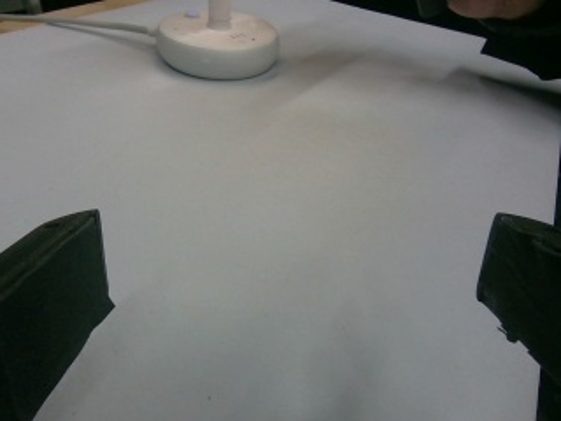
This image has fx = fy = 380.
depth of the spot at (284, 297) (inches)	7.2
camera range to the spot at (390, 64) (inches)	16.6
depth at the spot at (353, 65) (inches)	16.0
depth order the spot at (114, 323) vs the spot at (144, 102) - farther	spot at (144, 102)
